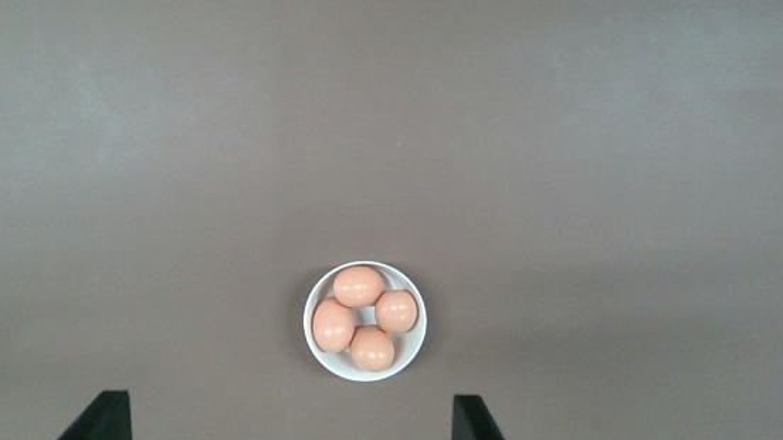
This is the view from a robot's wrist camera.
Need the left-right offset of the egg at (359, 283) wrt the fingertips. 1.6 inches to the right
Do I correct left or right to get aligned with the bowl at (339, 364)? Right
how far do the fingers have to go forward to get to the bowl at (339, 364) 14.5 inches
Forward gap along the gripper's pointing direction between gripper tips and the egg at (359, 283)? 14.3 inches
